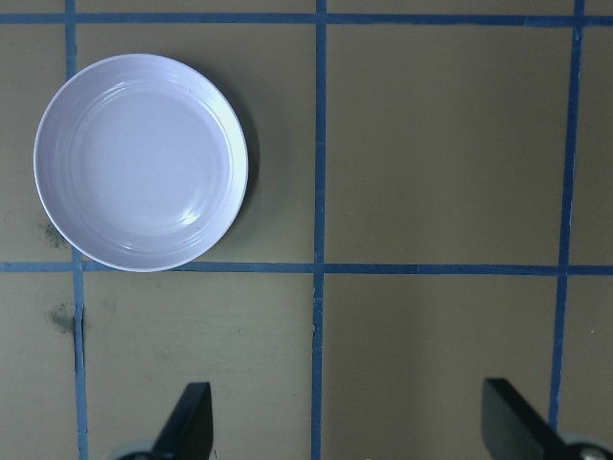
(1) The spot at <29, 330> to the spot at <176, 362>, how far?
Options: 15.2 cm | 30.5 cm | 7.6 cm
Solution: 15.2 cm
(2) What's the depth to the spot at <261, 108>?
Options: 42.2 cm | 25.0 cm | 14.7 cm
Solution: 42.2 cm
(3) What distance is the spot at <176, 362> from the camera at?
Options: 30.9 cm | 44.4 cm
Solution: 44.4 cm
(4) Along the viewing direction, how far away is the spot at <89, 114>?
Options: 41.6 cm | 25.2 cm | 68.8 cm | 113.7 cm
Solution: 41.6 cm
(5) please estimate depth for the spot at <29, 330>
Options: 26.6 cm | 44.3 cm | 73.8 cm | 123.0 cm
Solution: 44.3 cm
(6) How long would a straight line from the spot at <582, 22> to the spot at <89, 114> be?
Options: 47.1 cm | 26.3 cm
Solution: 47.1 cm
(7) Based on this photo, what's the distance between the spot at <261, 108> and the spot at <450, 224>?
Options: 21.4 cm | 37.8 cm | 66.9 cm
Solution: 21.4 cm
(8) how far away is the spot at <450, 224> from the camera in this shot
Options: 42.9 cm | 176.8 cm | 87.1 cm
Solution: 42.9 cm
